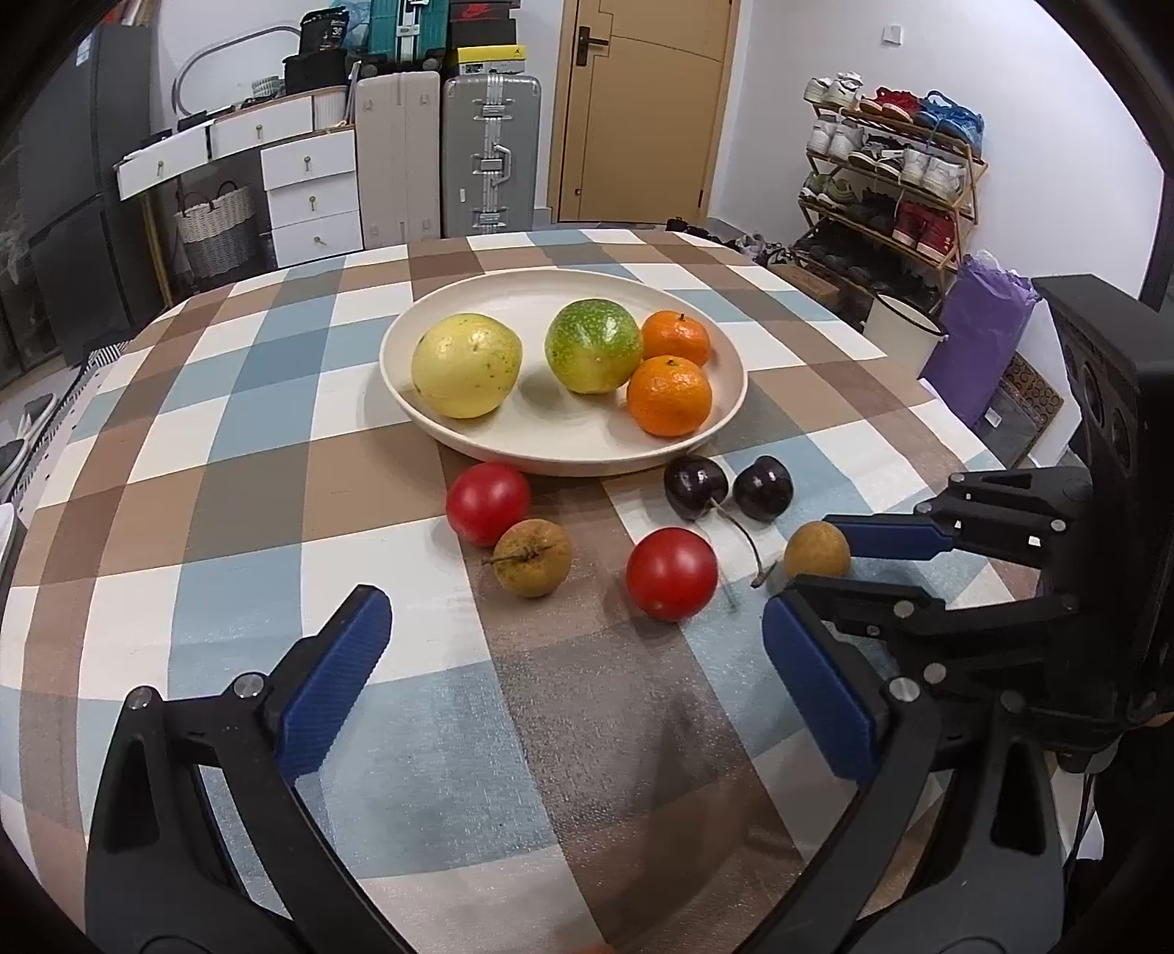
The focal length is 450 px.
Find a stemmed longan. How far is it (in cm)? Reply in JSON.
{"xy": [531, 558], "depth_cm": 16.3}
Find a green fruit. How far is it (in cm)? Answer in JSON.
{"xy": [592, 346], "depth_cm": 23.4}
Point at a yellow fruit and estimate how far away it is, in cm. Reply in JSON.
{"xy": [465, 365], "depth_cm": 21.6}
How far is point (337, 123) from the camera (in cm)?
119.0
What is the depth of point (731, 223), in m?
2.394
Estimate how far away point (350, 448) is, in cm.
23.3
